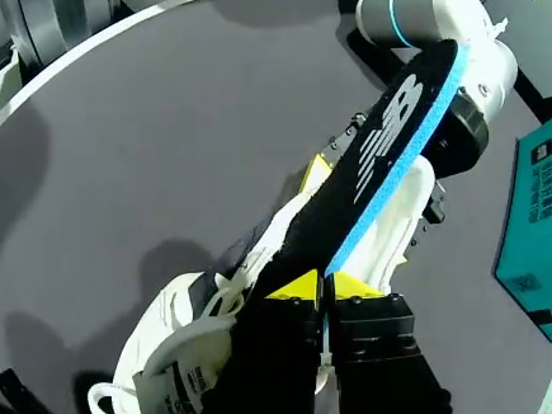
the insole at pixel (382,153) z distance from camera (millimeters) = 104
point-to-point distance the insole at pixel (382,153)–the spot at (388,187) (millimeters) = 18
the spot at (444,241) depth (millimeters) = 279
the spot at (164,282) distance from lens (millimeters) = 211
